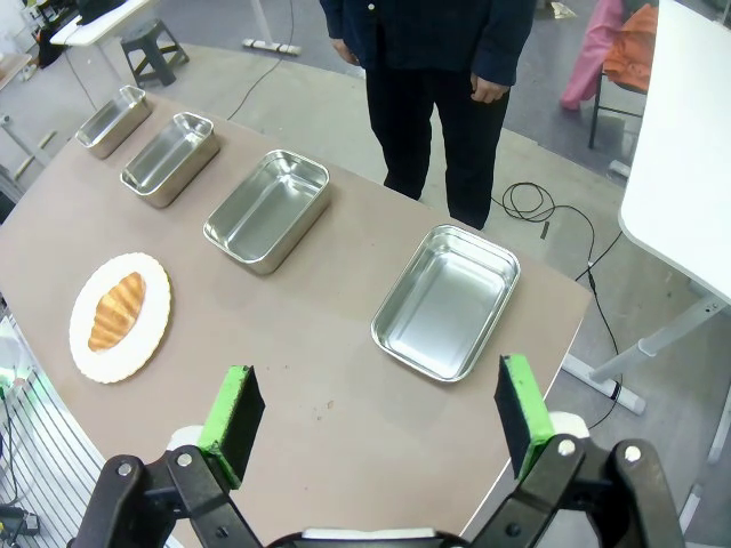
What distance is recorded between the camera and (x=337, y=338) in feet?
1.742

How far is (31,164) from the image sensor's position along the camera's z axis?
2423mm

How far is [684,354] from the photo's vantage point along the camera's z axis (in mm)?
1213

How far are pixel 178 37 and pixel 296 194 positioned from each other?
3.189 m

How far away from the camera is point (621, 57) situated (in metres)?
1.311

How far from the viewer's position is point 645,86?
4.089 feet

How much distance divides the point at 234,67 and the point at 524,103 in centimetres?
181.2

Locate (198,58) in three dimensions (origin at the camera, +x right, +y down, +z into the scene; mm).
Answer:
(-1226, -1631, 2533)

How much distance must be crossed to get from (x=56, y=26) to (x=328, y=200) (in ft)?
14.100

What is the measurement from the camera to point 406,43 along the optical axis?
0.764m

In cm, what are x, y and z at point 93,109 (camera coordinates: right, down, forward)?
(-213.6, -135.5, 252.6)

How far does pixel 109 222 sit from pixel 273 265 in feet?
1.301

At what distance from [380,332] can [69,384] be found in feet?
1.753

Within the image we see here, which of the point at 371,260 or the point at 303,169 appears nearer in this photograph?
the point at 371,260

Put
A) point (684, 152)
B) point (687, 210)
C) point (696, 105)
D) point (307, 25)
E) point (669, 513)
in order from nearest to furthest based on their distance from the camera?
point (669, 513), point (687, 210), point (684, 152), point (696, 105), point (307, 25)

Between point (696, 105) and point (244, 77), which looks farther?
point (244, 77)

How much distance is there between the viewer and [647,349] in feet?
2.879

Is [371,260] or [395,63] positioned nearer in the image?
[371,260]

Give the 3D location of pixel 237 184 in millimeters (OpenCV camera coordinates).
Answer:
(-221, -167, 670)

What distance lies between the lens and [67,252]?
26.65 inches

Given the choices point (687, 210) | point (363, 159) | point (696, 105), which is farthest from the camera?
point (363, 159)

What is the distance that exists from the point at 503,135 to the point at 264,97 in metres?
1.337

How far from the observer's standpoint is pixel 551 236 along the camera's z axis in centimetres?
151.7
